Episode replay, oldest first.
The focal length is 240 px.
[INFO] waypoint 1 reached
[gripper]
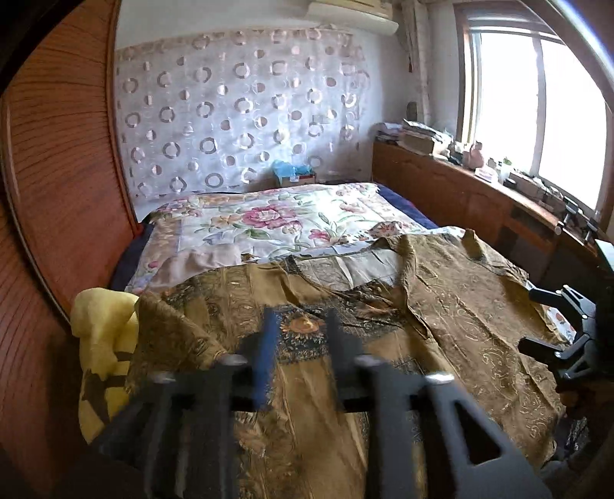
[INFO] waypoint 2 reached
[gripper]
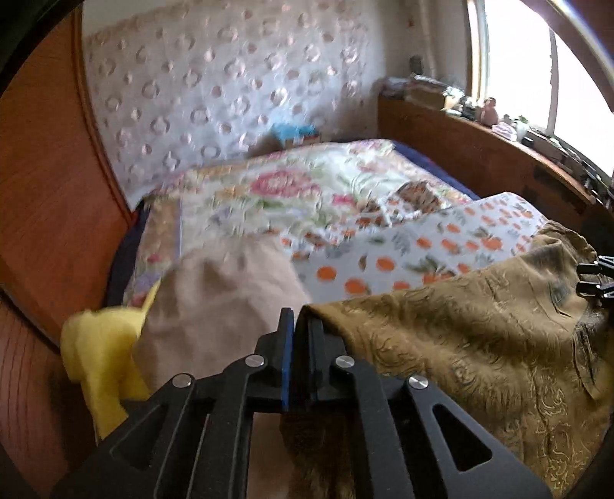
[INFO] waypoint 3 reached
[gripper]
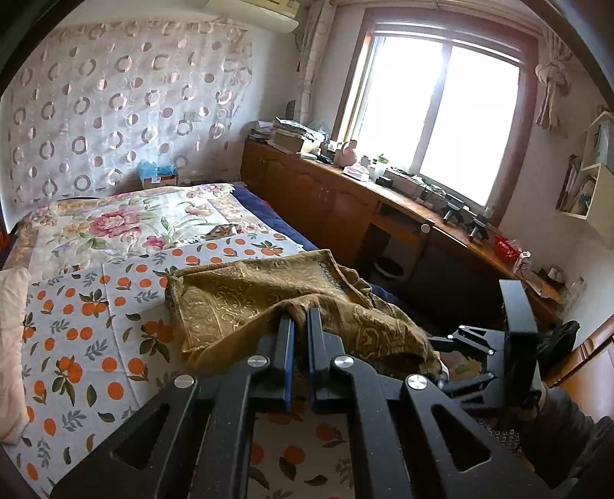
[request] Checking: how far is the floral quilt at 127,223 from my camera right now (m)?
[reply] 0.846 metres
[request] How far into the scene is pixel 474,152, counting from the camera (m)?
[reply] 1.174 metres
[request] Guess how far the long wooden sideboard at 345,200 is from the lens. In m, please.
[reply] 1.458 metres
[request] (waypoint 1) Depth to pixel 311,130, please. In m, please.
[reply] 1.866 metres
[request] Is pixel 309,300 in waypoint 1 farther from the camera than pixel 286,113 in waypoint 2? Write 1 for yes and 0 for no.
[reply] 0
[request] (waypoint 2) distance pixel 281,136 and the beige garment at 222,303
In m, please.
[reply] 1.750 metres
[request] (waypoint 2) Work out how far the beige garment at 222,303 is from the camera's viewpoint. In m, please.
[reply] 0.177 metres
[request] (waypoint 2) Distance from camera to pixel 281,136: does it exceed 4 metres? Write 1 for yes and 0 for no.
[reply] 0
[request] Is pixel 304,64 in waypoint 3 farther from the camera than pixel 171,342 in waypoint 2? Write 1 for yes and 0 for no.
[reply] 1
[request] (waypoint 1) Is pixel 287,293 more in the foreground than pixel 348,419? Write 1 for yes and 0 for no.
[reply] 0
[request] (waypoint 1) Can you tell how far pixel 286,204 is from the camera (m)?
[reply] 1.245 metres
